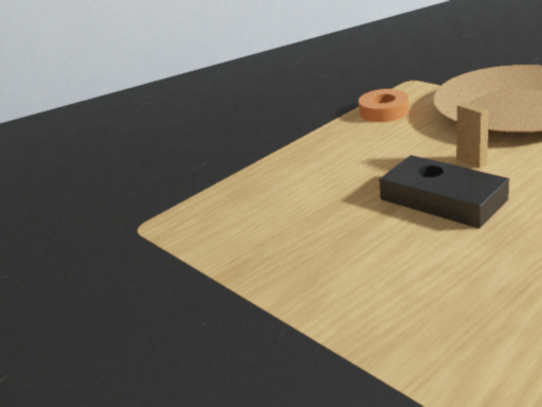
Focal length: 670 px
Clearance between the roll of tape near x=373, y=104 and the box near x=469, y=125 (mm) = 131
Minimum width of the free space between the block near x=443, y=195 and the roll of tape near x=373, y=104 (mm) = 145
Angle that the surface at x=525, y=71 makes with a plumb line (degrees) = 62
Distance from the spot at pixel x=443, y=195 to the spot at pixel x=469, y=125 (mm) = 114
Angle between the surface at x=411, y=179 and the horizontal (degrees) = 0
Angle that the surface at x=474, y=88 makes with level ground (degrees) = 23
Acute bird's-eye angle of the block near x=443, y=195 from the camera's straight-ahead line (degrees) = 43
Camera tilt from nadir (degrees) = 60
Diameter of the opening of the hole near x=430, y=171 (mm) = 26
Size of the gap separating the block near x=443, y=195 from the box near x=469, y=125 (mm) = 46
